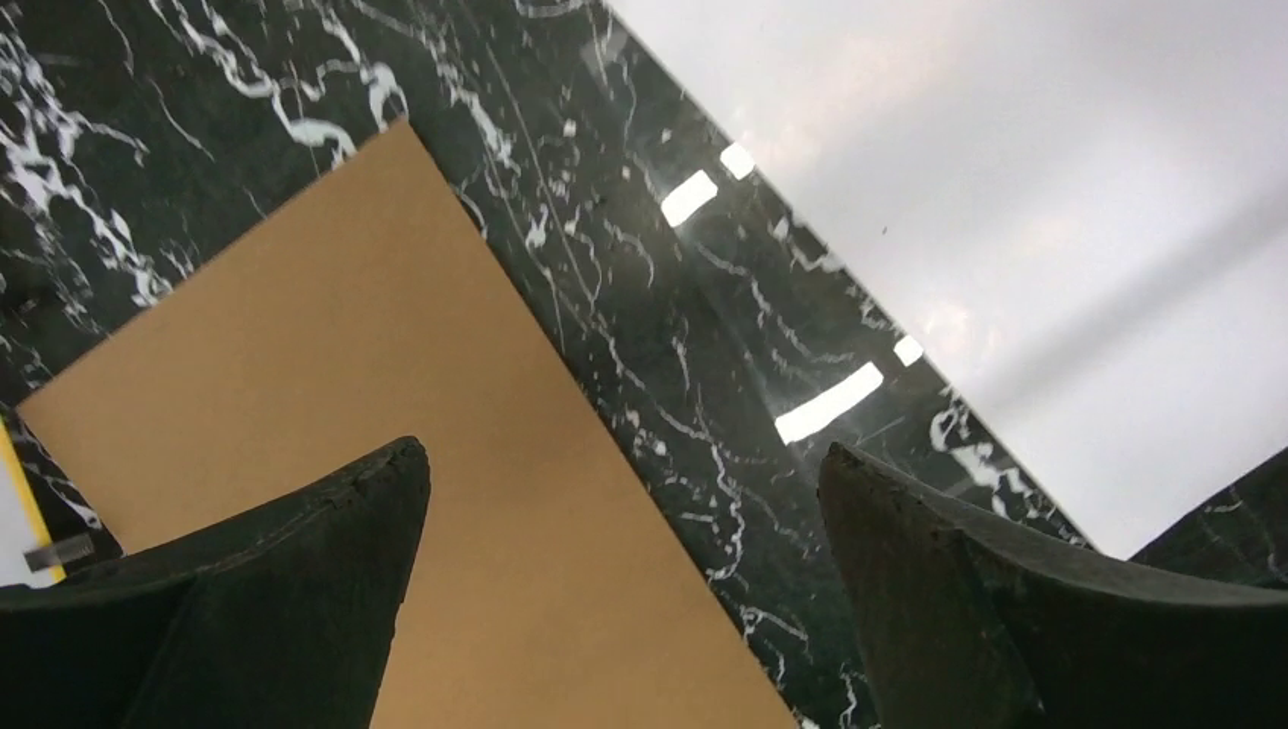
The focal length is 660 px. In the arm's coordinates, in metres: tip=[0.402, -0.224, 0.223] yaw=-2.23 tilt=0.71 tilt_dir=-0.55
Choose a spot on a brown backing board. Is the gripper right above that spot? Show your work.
Brown backing board: at (351, 337)
Spot straight below the gripper: (663, 338)
Gap right in the picture ≈ -0.173 m
Gap up in the picture ≈ -0.002 m
Picture right, in the arm's axes = (cos(yaw), sin(yaw)) = (cos(-2.23), sin(-2.23)) = (-0.612, -0.790)
Picture up, in the arm's axes = (-sin(yaw), cos(yaw)) = (0.790, -0.612)
Move = gap right × picture right + gap up × picture up = -0.173 × (-0.612, -0.790) + (-0.002) × (0.790, -0.612) = (0.104, 0.138) m
Target = tip + move = (0.402, -0.224) + (0.104, 0.138) = (0.506, -0.086) m
Distance to move = √(0.104² + 0.138²) = 0.173 m
Lined up (within 0.02 m)? 0.173 ≥ 0.02, so no
